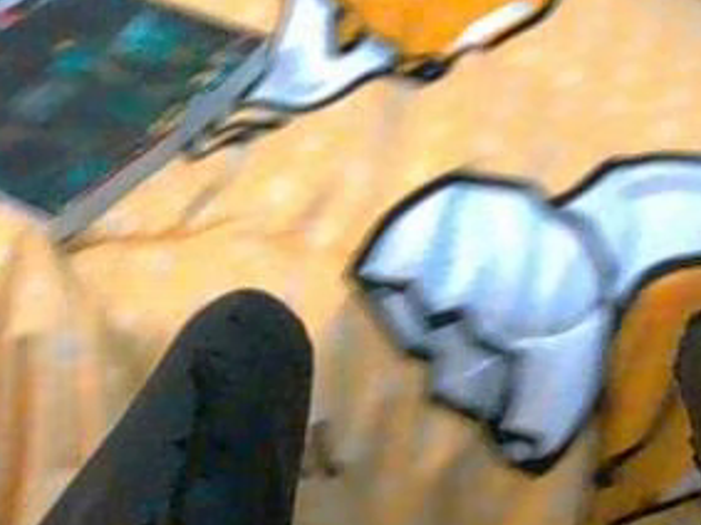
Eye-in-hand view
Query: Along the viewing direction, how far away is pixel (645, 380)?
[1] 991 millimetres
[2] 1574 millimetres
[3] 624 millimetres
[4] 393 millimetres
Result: 4
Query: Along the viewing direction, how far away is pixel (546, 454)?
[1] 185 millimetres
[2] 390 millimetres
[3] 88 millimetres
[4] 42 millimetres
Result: 2
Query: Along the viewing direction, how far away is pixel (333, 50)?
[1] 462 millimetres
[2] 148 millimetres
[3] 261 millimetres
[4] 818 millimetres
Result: 1
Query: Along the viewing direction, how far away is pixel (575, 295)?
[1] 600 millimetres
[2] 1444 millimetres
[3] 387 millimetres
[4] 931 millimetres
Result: 3
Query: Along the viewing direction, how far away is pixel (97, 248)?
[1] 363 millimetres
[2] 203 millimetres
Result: 1
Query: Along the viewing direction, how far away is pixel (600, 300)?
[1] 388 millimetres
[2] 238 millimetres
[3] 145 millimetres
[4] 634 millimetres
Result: 1
